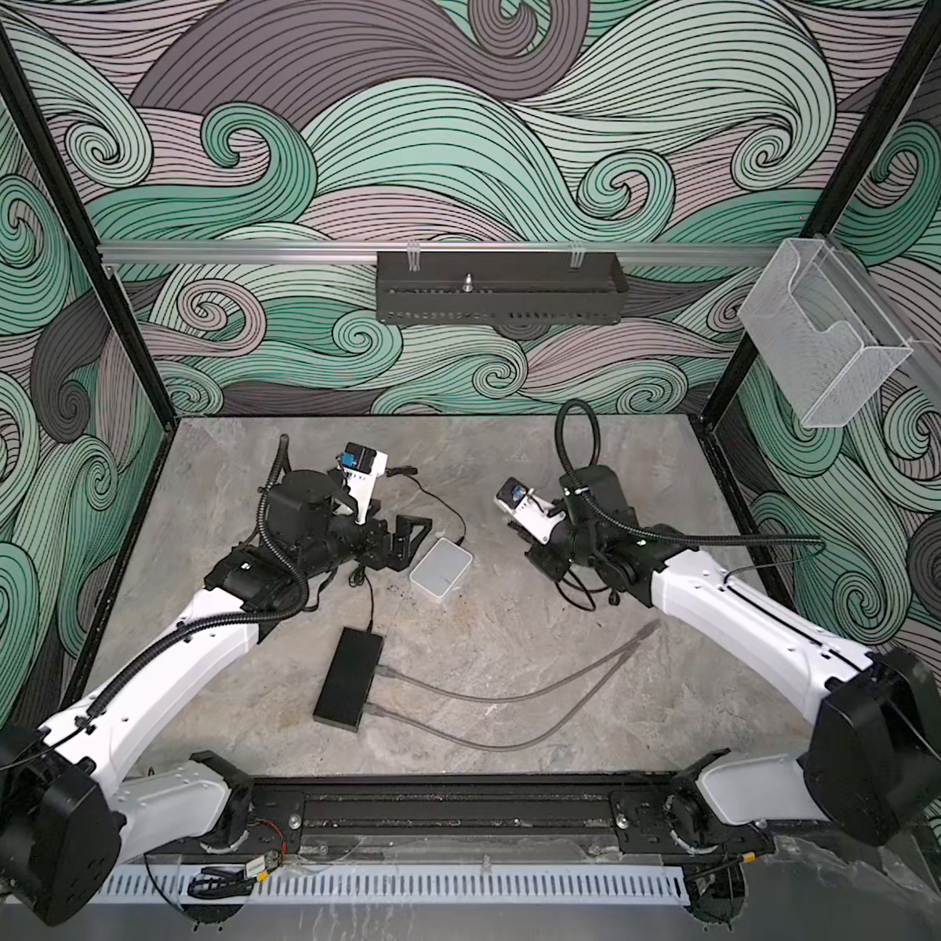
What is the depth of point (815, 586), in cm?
97.4
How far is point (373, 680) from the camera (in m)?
0.873
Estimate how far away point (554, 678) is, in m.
0.882
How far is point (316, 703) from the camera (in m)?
0.835
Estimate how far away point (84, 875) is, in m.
0.414
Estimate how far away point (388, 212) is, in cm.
95.2
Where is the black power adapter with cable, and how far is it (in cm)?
(357, 578), 98.5 cm
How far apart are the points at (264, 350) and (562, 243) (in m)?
0.611
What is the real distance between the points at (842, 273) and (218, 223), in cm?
99.4
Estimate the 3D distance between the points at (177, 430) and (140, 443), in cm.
8.3
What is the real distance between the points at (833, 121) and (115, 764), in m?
1.190
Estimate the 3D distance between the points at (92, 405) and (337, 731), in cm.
69.8
